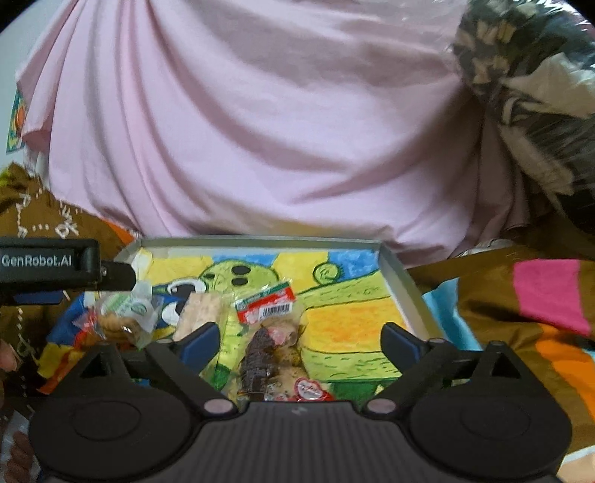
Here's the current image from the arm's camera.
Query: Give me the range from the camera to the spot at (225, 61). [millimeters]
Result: 350
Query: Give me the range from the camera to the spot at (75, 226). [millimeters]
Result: 255
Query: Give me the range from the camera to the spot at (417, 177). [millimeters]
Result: 384
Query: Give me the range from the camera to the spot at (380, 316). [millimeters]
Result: 273
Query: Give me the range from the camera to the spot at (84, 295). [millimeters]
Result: 227
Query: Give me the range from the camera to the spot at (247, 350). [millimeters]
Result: 197
